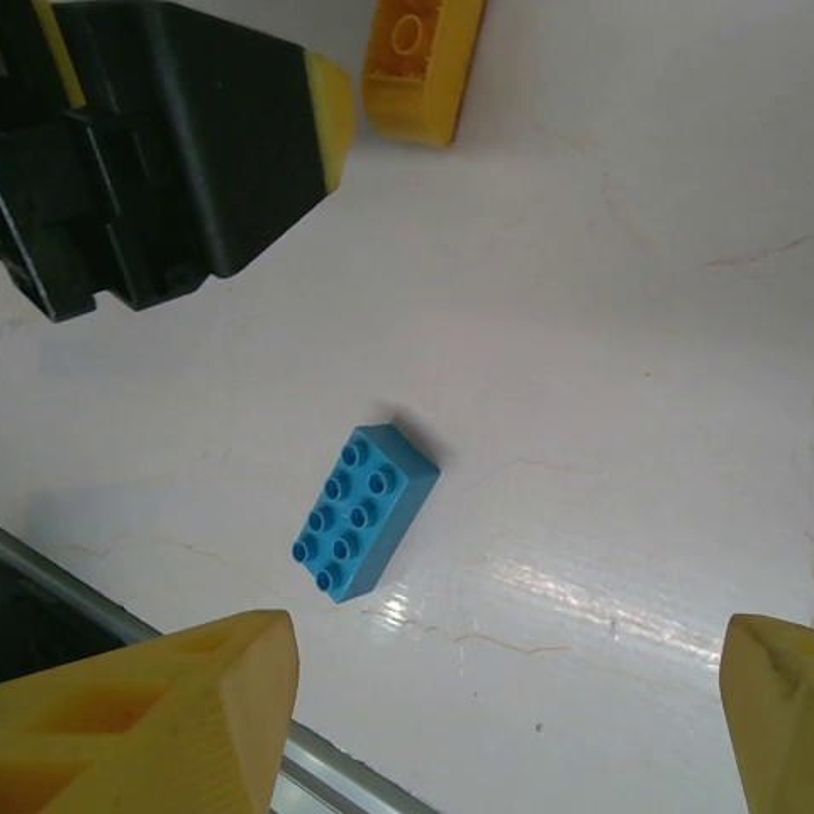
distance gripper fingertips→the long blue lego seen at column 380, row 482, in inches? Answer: 6.1 in.
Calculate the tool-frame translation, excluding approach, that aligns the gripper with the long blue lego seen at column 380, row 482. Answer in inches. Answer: Left: 1.8 in and down: 2.4 in.
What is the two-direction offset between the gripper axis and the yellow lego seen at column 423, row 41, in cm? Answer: Left: 2.9 cm and up: 8.2 cm.
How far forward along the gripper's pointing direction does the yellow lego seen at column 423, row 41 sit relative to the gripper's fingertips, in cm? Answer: 18.7 cm.
